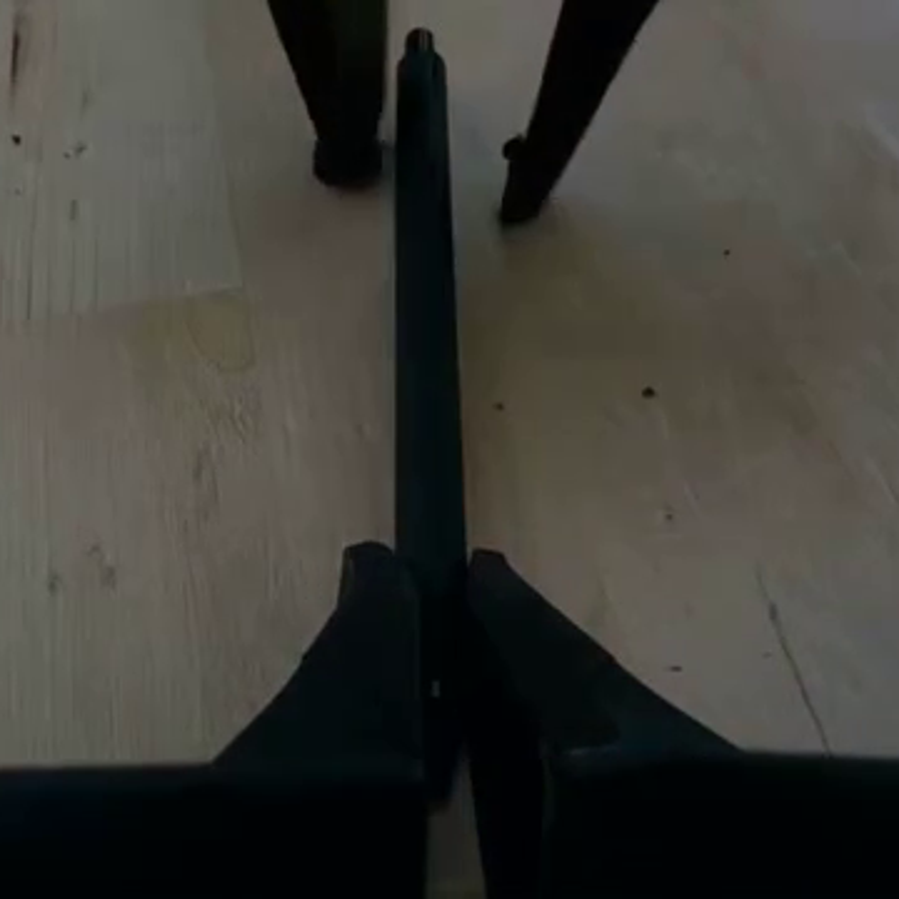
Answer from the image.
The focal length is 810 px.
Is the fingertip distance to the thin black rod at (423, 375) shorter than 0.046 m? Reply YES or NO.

YES

